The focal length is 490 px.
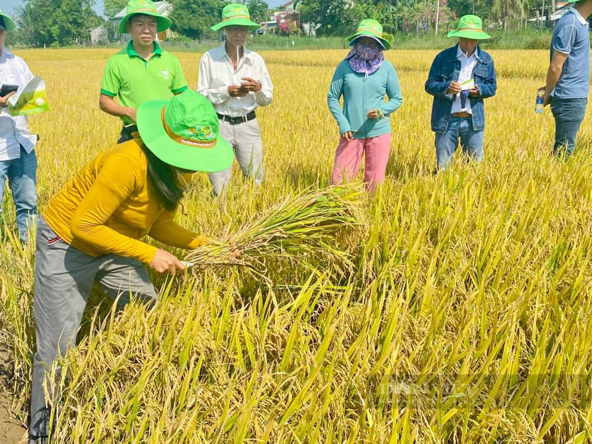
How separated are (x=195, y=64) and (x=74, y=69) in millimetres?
4977

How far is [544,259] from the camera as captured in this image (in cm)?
230

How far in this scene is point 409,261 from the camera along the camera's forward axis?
7.05 feet

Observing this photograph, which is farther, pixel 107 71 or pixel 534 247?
pixel 107 71

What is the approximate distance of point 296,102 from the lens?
352 inches

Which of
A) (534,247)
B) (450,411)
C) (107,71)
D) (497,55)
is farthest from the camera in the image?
(497,55)

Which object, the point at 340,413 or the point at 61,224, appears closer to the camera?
the point at 340,413

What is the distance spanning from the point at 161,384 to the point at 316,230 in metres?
0.89

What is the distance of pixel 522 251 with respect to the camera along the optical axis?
2125 mm

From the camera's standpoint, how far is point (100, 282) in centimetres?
186

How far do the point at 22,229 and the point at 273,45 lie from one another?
1706 inches

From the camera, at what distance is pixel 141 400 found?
1.57 m

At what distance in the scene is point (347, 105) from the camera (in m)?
3.42

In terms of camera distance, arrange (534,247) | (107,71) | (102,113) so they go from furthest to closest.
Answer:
(102,113), (107,71), (534,247)

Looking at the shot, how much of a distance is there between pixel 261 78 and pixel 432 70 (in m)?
1.38

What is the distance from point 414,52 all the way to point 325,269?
2534 centimetres

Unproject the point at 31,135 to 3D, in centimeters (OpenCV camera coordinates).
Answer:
(-164, -53, 304)

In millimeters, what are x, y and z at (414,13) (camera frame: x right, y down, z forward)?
(14501, -25632, 60188)

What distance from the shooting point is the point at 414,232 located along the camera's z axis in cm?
232

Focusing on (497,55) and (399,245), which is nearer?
(399,245)

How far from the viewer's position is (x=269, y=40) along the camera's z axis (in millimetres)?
45719

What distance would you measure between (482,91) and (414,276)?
84.9 inches

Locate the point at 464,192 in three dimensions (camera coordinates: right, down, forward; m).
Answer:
(0.93, -0.16, 2.69)
